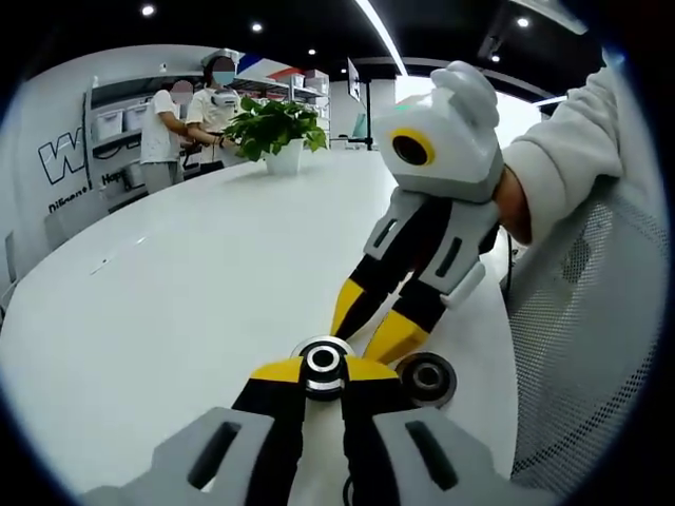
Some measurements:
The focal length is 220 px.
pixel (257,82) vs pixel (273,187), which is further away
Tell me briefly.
Ranking pixel (257,82) and pixel (273,187) by depth, the farther comes out as pixel (257,82).
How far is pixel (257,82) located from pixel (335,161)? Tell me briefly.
Between pixel (257,82) and pixel (335,161), the distance is 244.4 centimetres.
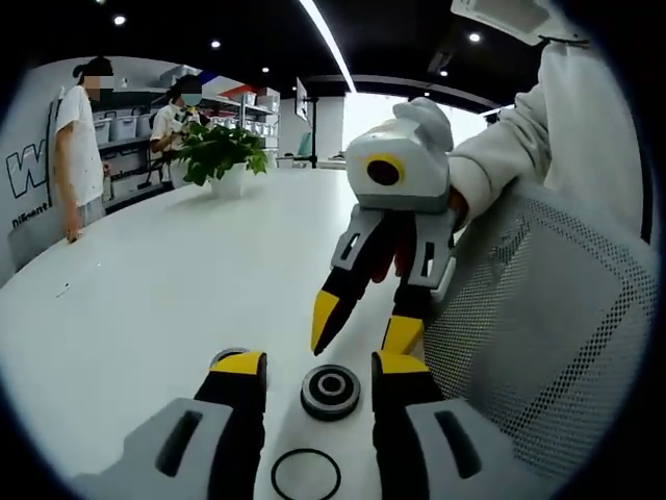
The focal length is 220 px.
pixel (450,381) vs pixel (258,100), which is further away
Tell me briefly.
Ranking pixel (450,381) and pixel (258,100) by depth, the farther comes out as pixel (258,100).
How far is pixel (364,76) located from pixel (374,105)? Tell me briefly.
Between pixel (364,76) and pixel (374,105), the distance is 87.0 centimetres.
